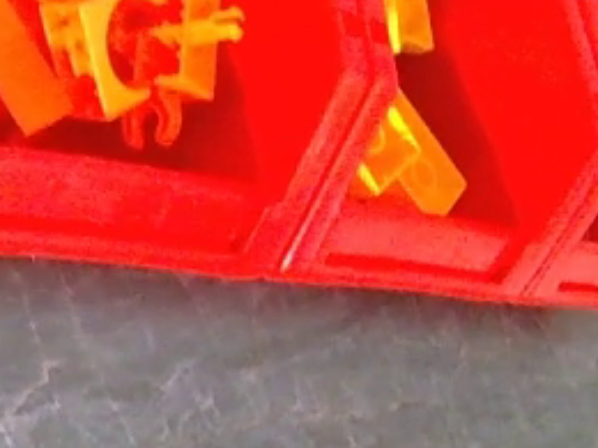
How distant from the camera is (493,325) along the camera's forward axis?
1.298 feet

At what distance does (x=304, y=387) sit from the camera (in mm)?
311

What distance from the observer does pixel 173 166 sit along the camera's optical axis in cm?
28.4

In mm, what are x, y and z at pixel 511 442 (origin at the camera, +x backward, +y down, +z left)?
(-379, 89, -84)

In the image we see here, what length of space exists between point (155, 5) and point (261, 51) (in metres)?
0.033

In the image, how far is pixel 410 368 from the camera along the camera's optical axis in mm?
352

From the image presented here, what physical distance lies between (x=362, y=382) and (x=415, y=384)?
2.8 cm

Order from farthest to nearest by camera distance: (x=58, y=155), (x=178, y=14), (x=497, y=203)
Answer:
(x=497, y=203) > (x=178, y=14) > (x=58, y=155)

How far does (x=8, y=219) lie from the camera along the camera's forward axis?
21.6cm

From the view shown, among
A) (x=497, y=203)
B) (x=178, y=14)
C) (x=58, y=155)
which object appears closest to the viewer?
(x=58, y=155)

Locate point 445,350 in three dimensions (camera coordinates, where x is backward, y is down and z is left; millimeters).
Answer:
(-369, 50, -56)

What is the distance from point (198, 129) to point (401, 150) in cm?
7.2

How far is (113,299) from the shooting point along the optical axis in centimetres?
27.0

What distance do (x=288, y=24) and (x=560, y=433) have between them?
23.1cm

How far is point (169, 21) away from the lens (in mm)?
261

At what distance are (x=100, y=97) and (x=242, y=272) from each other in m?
0.068

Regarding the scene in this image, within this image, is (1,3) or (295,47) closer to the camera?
(1,3)

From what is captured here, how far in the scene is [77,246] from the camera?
0.231 meters

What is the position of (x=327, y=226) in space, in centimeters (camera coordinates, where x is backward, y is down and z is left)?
(-27.7, 0.1, -0.8)

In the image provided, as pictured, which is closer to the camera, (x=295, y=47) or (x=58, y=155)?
(x=58, y=155)

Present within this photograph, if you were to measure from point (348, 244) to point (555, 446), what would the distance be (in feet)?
0.529

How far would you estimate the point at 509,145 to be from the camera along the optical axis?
14.02 inches
